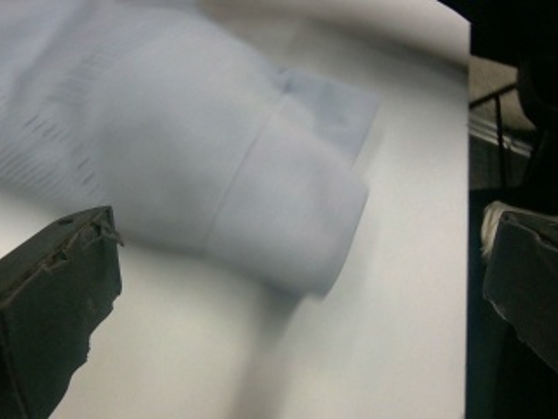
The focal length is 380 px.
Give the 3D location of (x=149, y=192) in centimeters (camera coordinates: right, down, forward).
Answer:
(-5.9, -0.8, 17.1)

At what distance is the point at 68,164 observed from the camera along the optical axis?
0.577 ft

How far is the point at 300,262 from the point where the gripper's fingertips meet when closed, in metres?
0.054

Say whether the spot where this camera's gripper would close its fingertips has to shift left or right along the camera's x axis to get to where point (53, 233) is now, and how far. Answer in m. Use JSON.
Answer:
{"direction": "left", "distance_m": 0.052}

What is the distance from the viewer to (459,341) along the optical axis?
0.194 m

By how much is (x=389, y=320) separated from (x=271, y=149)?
0.104 metres

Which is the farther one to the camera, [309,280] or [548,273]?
[309,280]

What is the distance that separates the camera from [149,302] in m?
0.175

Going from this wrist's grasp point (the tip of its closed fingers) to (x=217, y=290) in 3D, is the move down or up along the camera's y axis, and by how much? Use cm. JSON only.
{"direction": "down", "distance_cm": 3.2}

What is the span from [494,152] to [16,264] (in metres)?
1.216

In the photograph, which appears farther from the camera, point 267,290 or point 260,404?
point 267,290

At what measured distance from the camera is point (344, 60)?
297mm

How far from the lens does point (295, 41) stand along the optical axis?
0.980ft

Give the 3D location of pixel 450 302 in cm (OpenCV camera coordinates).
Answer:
(9.1, 5.0, 20.4)

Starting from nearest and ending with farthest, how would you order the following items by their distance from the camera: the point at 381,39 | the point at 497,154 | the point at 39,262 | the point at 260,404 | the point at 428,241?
the point at 39,262
the point at 260,404
the point at 428,241
the point at 381,39
the point at 497,154

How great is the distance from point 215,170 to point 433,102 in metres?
0.199

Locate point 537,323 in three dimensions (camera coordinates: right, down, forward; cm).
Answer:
(5.2, 2.3, 7.7)

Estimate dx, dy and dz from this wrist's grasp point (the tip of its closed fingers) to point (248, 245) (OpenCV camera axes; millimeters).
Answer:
(-19, 8, 53)

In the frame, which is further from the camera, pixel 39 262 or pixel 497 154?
pixel 497 154

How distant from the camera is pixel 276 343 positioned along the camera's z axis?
17.7 cm

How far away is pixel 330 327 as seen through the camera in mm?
185

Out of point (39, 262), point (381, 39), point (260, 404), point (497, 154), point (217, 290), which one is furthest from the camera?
point (497, 154)

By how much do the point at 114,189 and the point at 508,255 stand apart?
0.514 feet

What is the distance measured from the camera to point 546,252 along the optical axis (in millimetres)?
74

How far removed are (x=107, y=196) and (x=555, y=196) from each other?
1.007 feet

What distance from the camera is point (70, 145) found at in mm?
176

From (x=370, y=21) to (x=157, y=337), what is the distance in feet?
1.004
